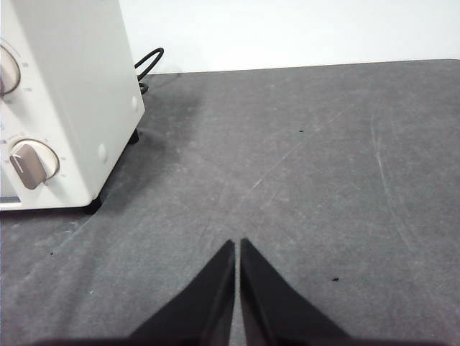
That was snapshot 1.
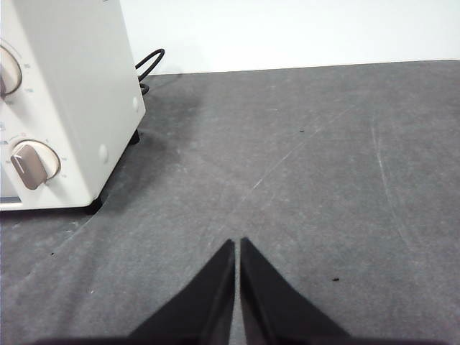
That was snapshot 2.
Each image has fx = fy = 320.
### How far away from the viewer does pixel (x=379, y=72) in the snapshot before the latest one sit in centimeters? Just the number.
61.6

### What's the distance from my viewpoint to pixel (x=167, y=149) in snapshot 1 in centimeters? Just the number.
42.4

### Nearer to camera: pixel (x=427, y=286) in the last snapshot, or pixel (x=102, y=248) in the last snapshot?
pixel (x=427, y=286) in the last snapshot

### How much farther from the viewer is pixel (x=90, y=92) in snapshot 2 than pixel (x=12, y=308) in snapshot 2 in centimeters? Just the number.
5.1

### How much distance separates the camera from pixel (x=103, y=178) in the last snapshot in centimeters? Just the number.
31.1

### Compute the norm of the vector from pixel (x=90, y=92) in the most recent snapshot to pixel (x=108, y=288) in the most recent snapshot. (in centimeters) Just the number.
16.9

